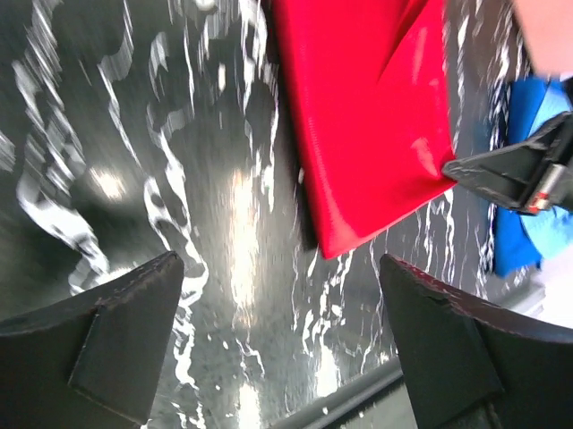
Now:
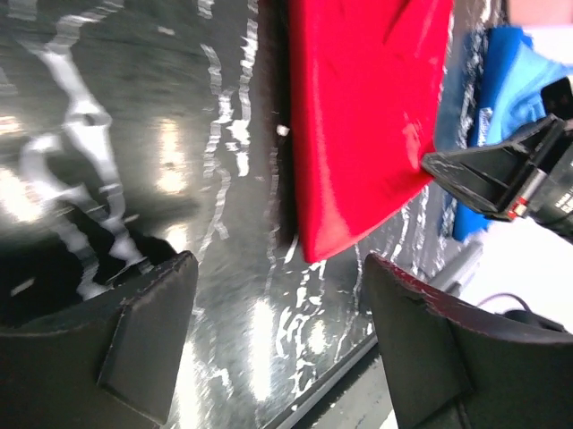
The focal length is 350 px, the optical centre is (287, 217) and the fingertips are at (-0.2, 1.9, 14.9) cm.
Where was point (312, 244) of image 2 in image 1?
[326, 246]
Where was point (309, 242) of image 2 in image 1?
[324, 246]
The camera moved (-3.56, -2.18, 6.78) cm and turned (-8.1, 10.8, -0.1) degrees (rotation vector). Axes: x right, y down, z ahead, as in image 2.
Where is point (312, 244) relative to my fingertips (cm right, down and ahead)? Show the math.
Same point in image 1: (326, 246)
Lens distortion: small
With the camera's turn undone = (326, 246) rotated by (8.1, -10.8, 0.1) degrees = (260, 196)
Parallax in x = 260 - 312 = -52 px
Pixels from centre = 260 - 287 = -27 px
Depth = (focal length * move right - pixels from centre * move ahead) / parallax = (350 * (-3.56) - (-27) * 6.78) / (-52) = (-1246 - (-183.06)) / (-52) = -1062.94 / (-52) = 20.4 cm
Right of the camera = (x - centre x) * depth / focal length = (312 - 287) * 20.4 / 350 = 1.5 cm
Down from the camera = (y - centre y) * depth / focal length = (244 - 217) * 20.4 / 350 = 1.6 cm
Offset = (right, down, depth) - fingertips = (1.5, 1.6, 20.4) - (-0.2, 1.9, 14.9) = (1.7, -0.3, 5.5) cm
If I closed now, would that point be between the fingertips? no
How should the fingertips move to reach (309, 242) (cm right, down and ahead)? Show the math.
Same point in image 1: (324, 246)
Lens distortion: small
With the camera's turn undone = (324, 246) rotated by (8.1, -10.8, 0.1) degrees = (258, 196)
Parallax in x = 258 - 309 = -51 px
Pixels from centre = 258 - 287 = -29 px
Depth = (focal length * move right - pixels from centre * move ahead) / parallax = (350 * (-3.56) - (-29) * 6.78) / (-51) = (-1246 - (-196.62)) / (-51) = -1049.38 / (-51) = 20.6 cm
Right of the camera = (x - centre x) * depth / focal length = (309 - 287) * 20.6 / 350 = 1.3 cm
Down from the camera = (y - centre y) * depth / focal length = (242 - 217) * 20.6 / 350 = 1.5 cm
Offset = (right, down, depth) - fingertips = (1.3, 1.5, 20.6) - (-0.2, 1.9, 14.9) = (1.5, -0.4, 5.7) cm
If I closed now, would that point be between the fingertips? no
